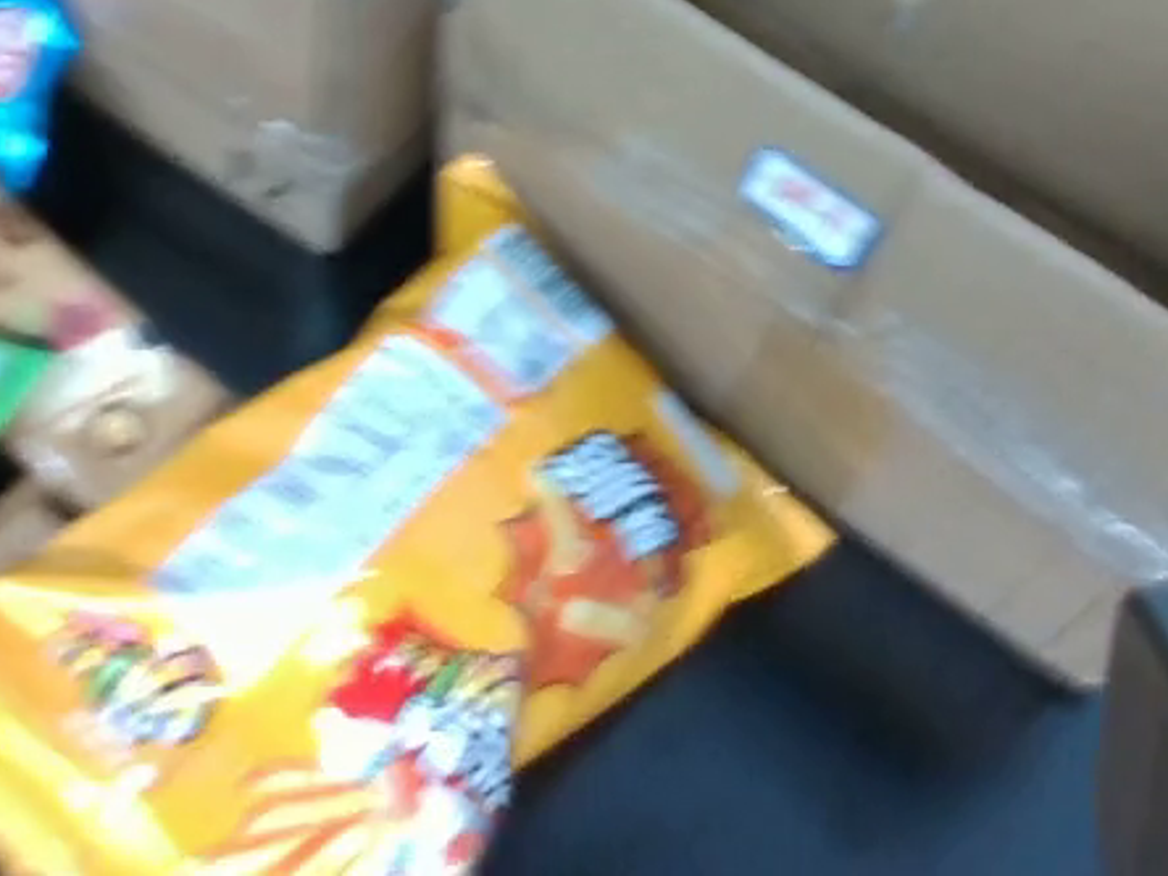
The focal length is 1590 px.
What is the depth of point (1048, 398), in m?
0.432
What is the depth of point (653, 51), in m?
0.437
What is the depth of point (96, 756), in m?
0.404
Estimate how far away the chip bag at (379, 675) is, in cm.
45.8
